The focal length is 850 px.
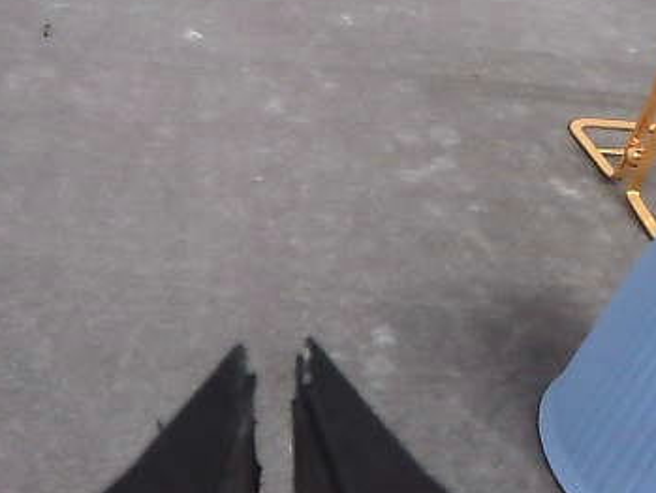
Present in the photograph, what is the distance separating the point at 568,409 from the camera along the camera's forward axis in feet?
0.88

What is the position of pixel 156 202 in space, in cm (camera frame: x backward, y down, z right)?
(-33.7, -1.7, -6.8)

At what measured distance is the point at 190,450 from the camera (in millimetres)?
95

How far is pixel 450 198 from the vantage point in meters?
0.38

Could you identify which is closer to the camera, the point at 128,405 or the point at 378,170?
the point at 128,405

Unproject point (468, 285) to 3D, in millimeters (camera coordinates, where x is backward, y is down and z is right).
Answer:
(-333, 14, 54)

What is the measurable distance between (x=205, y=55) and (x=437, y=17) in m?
0.17

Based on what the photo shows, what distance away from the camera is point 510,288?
0.34m

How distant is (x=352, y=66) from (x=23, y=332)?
0.26 meters

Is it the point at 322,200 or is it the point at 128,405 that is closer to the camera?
the point at 128,405

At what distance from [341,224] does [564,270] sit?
91mm

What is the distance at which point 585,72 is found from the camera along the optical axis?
513mm

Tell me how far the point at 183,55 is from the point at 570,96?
21.6 centimetres

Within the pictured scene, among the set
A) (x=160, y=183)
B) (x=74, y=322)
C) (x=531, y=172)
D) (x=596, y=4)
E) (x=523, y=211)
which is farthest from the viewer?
(x=596, y=4)

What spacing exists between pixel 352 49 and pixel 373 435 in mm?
405

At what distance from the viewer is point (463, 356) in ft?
0.99

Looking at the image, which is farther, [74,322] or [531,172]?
[531,172]

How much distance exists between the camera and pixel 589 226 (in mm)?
380

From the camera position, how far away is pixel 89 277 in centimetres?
29.6

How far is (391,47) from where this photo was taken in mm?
494

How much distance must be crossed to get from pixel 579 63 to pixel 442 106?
0.13m

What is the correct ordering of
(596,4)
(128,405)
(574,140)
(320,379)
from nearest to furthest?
(320,379), (128,405), (574,140), (596,4)

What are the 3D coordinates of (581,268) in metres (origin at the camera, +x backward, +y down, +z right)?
(-0.356, 0.008, 0.102)
